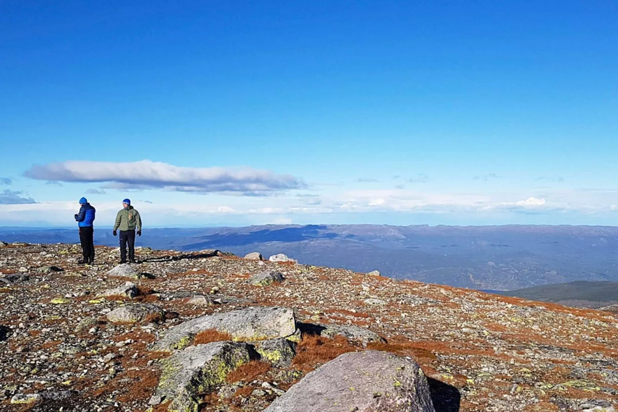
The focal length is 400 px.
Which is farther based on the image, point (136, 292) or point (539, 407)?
point (136, 292)

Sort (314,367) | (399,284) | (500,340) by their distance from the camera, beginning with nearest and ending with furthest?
1. (314,367)
2. (500,340)
3. (399,284)

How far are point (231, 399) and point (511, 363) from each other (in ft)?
36.8

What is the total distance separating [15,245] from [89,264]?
63.7 ft

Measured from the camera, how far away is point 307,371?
13109 mm

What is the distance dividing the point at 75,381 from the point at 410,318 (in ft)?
58.9

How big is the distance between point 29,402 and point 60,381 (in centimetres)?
138

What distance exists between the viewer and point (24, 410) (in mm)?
10539

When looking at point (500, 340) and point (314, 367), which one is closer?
point (314, 367)

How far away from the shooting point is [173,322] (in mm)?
18578

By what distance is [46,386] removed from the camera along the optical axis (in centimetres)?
1198

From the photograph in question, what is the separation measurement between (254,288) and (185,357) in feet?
53.6

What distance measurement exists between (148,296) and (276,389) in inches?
586

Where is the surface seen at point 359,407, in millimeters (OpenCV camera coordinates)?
(1085, 4280, 8461)

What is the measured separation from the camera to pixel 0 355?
14.1m

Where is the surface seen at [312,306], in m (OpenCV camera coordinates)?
(0.23, 6.40, 25.27)

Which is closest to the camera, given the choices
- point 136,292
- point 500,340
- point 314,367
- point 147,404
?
point 147,404

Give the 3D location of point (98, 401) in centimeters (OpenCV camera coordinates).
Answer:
(-590, 548, 1115)

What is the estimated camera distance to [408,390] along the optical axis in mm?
9188

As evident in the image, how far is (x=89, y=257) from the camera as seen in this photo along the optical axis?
112 feet

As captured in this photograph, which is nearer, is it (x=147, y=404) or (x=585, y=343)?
(x=147, y=404)

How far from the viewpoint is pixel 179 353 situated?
13633 millimetres

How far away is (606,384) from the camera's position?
13586 mm
